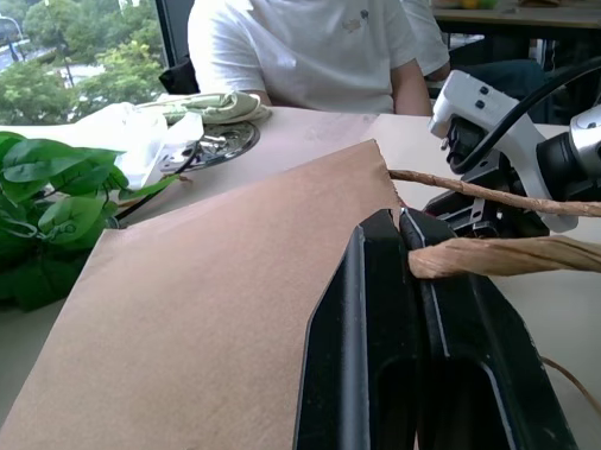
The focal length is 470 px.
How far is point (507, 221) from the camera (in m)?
0.282
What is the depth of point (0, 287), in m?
0.354
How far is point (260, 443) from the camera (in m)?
0.098
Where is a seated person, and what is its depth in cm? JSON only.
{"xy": [302, 20], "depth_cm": 85.9}
